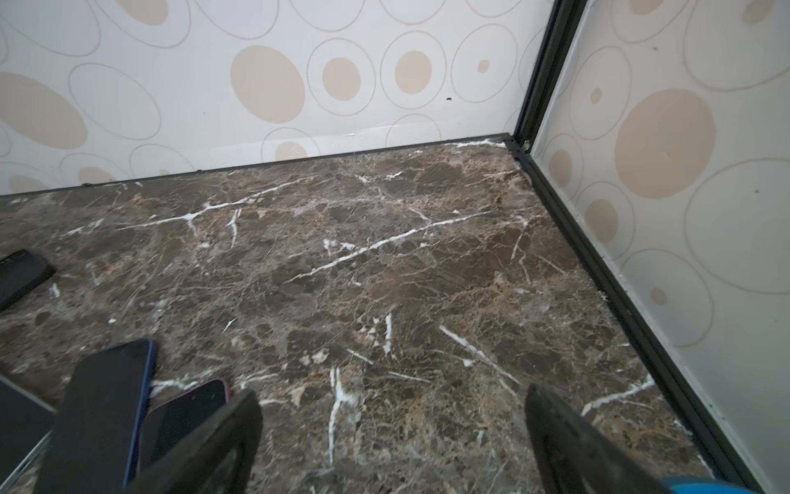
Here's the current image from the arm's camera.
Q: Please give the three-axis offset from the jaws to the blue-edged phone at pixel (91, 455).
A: 24.9 cm to the left, 16.1 cm down, 7.1 cm forward
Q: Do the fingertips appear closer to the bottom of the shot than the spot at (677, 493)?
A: No
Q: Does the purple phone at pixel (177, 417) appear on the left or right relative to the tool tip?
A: Left
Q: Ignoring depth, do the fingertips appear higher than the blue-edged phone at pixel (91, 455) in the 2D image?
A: Yes
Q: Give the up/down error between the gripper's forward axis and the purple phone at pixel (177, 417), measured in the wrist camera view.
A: 14.6 cm down
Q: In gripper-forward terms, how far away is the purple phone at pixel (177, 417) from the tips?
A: 9.1 cm
